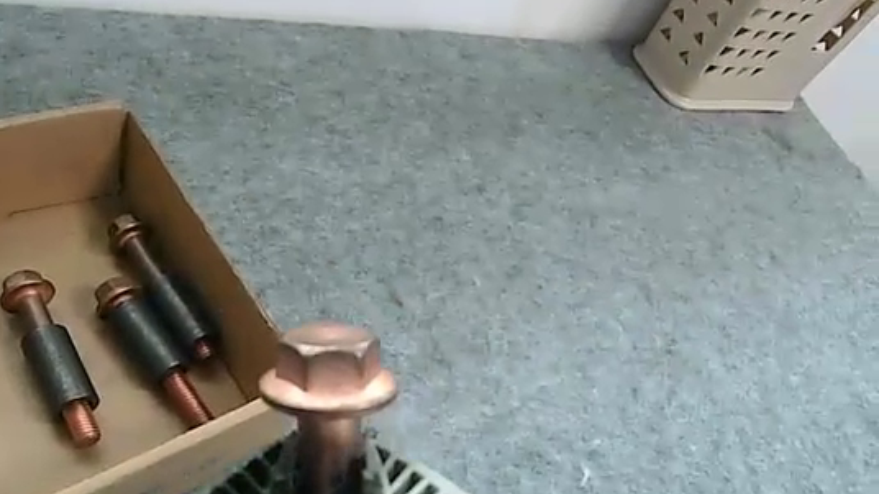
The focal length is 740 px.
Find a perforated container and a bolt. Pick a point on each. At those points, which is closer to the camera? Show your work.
Perforated container: at (763, 23), depth ~ 48.4 cm
Bolt: at (327, 378), depth ~ 10.8 cm
Comparison: 10.8 < 48.4
Closer: bolt
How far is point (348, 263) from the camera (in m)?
0.369
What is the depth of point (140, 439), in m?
0.286
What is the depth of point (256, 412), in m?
0.252
